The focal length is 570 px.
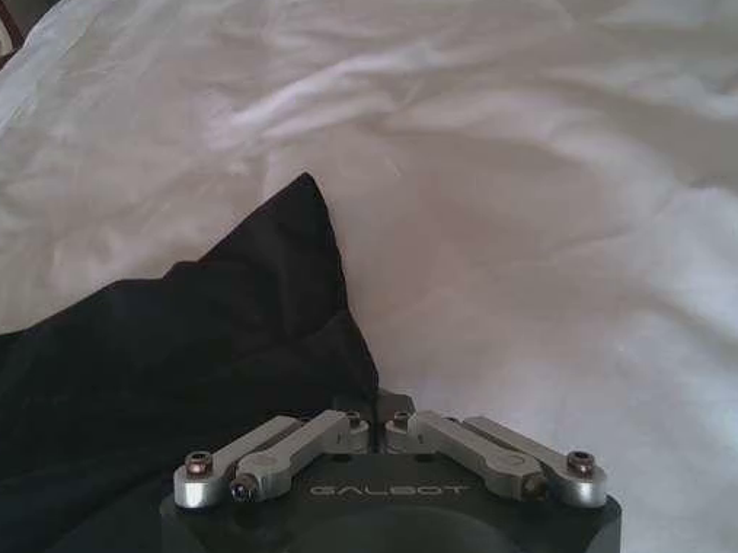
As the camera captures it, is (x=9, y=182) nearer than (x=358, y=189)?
No

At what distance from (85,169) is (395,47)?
32.3 cm

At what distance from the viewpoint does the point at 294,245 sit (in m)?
0.307

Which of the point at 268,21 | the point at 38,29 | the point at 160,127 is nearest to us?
the point at 160,127

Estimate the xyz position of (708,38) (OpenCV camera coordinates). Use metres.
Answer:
(0.187, -0.132, 0.322)

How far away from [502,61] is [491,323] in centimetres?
24.6

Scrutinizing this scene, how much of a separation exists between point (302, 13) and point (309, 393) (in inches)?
20.26

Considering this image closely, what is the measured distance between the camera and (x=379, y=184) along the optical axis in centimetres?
33.1

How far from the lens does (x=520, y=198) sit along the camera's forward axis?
0.925 feet

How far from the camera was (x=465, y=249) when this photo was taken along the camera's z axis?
0.891 ft

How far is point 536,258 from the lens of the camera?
0.838 feet

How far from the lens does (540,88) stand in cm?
33.3

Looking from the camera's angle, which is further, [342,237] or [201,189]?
[201,189]

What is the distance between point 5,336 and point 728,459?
1.276 feet

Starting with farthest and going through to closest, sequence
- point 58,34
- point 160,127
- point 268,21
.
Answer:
1. point 58,34
2. point 268,21
3. point 160,127

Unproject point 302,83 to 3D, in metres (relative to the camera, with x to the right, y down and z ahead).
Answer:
(-0.060, -0.172, 0.505)

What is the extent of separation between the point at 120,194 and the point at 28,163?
0.631 ft

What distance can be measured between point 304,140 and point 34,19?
293.1 centimetres

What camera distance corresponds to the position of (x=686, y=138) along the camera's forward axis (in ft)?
0.879

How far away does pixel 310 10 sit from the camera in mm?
624

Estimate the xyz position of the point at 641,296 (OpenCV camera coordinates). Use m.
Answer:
(0.106, 0.008, 0.226)

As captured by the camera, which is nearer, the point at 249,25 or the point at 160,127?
the point at 160,127

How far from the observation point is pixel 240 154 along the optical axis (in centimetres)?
47.0
